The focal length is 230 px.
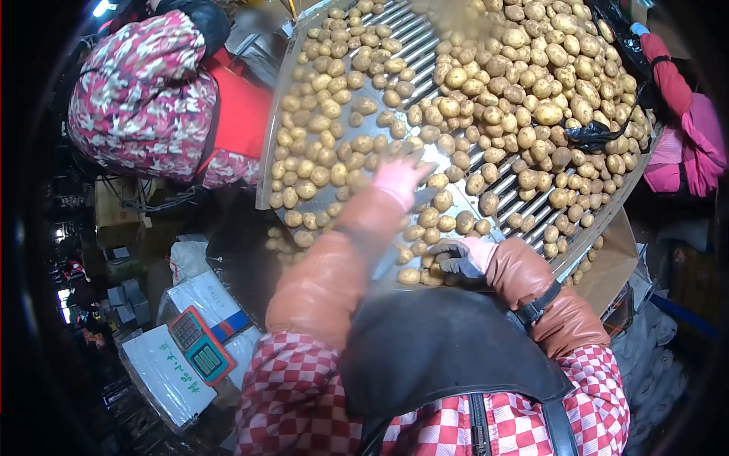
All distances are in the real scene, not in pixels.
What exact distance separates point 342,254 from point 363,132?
0.334 meters

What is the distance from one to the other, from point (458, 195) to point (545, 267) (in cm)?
27.0

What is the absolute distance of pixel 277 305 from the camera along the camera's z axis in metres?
0.271

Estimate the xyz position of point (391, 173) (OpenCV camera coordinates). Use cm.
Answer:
(2.7, -11.2, 47.0)

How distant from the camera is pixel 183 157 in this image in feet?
1.154

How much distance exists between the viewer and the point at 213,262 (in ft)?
2.092

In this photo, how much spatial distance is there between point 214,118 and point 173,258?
3.358 ft

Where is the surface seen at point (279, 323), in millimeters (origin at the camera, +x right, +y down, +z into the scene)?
(-122, 118, 254)

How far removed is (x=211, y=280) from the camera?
82.3cm

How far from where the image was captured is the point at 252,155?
0.542m

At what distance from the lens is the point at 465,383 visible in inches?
6.13

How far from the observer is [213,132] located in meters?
0.408

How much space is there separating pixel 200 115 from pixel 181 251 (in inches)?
37.09

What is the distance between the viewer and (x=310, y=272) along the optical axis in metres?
0.301

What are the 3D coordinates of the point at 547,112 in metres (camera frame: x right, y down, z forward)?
(0.365, -0.248, 0.359)

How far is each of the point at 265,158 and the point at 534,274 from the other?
660mm

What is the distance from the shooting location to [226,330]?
0.682 m
